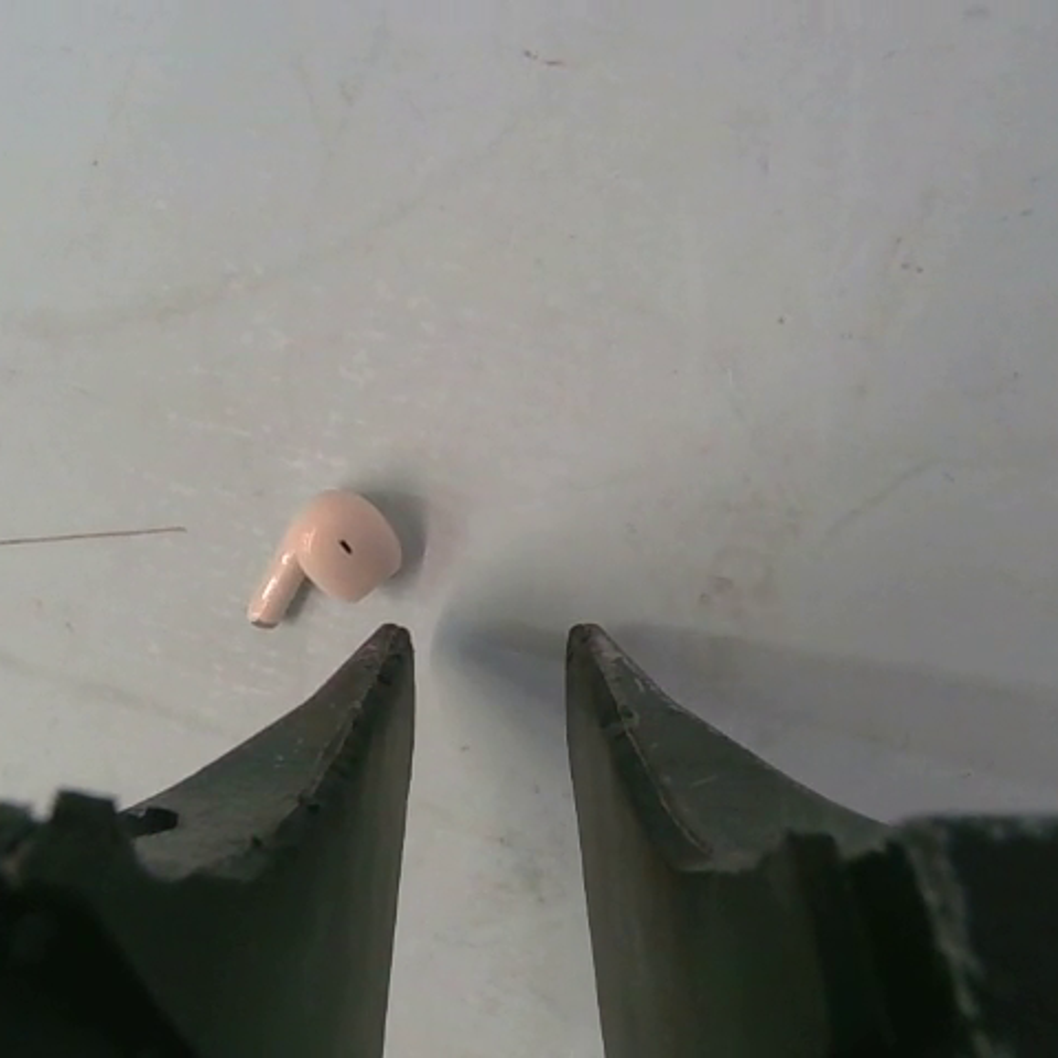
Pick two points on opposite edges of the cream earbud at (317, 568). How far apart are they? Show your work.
True size ~ 1.5 cm
Edge pixels: (289, 530), (342, 601)
Size in the image = sqrt((342 - 289)**2 + (601 - 530)**2) = 89 px
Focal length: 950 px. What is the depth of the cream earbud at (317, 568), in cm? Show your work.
Distance from the camera = focal length * true size / size in the image = 950 * 1.5 / 89 = 16.0 cm
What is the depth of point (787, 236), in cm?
13.2
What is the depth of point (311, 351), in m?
0.154
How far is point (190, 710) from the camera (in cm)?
17.4
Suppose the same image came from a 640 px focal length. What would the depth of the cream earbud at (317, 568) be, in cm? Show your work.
Distance from the camera = focal length * true size / size in the image = 640 * 1.5 / 89 = 10.8 cm
